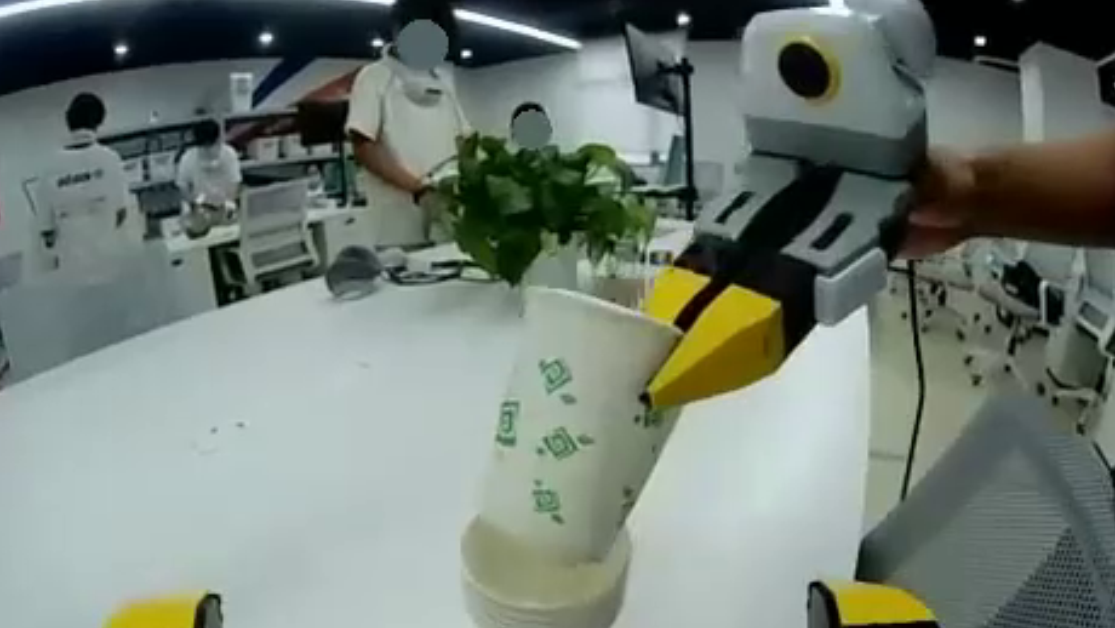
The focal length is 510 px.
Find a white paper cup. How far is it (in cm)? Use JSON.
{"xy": [544, 612], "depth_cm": 17.8}
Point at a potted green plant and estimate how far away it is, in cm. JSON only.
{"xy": [517, 204], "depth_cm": 76.9}
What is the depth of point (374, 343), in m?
0.771
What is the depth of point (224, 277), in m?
2.756
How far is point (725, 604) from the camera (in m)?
0.286
